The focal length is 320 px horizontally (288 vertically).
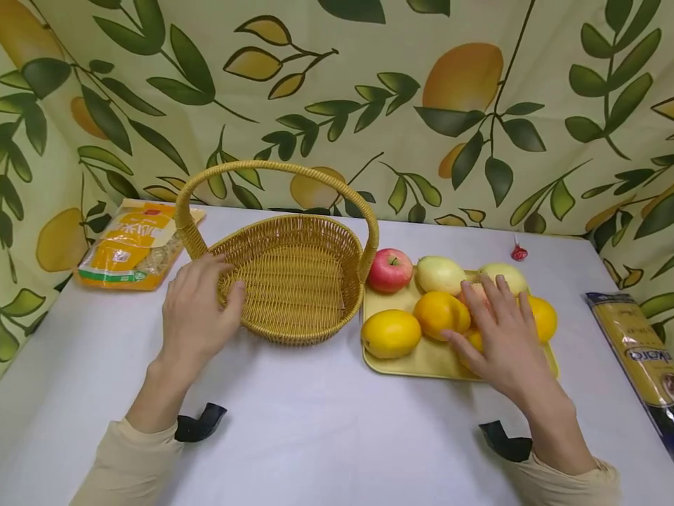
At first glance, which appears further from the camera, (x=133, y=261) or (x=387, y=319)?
(x=133, y=261)

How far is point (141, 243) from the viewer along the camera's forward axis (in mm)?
561

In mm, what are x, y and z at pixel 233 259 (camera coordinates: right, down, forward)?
(-182, 13, 569)

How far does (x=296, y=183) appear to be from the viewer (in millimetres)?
644

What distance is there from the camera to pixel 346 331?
20.78 inches

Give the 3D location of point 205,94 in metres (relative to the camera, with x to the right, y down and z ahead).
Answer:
(-0.194, -0.259, 0.477)

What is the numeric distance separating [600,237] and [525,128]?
380mm

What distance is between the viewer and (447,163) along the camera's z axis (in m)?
0.568

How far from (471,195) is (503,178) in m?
0.063

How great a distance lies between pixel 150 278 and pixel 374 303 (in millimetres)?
378

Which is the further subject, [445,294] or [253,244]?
[253,244]

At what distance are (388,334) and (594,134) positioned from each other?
0.469 metres

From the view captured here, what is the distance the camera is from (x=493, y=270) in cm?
54.8

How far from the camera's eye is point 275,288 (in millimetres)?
566

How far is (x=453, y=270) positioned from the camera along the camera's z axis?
54.4 cm

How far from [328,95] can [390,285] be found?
340 millimetres

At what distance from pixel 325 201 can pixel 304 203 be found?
45 millimetres

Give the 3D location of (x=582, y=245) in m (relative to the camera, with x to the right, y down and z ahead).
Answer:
(0.520, -0.017, 0.692)

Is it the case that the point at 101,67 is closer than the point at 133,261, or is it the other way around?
the point at 101,67

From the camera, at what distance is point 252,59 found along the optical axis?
1.404 ft

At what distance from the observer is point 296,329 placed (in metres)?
0.509
